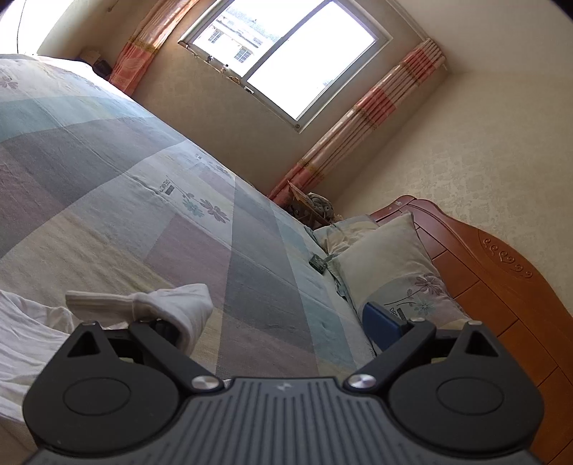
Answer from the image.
[INFO] depth to the surface at (x=423, y=330): 0.09 meters.
[INFO] less depth (the surface at (x=277, y=318) vs the surface at (x=397, y=146)): The surface at (x=277, y=318).
[INFO] range to the surface at (x=81, y=114): 0.57 meters.
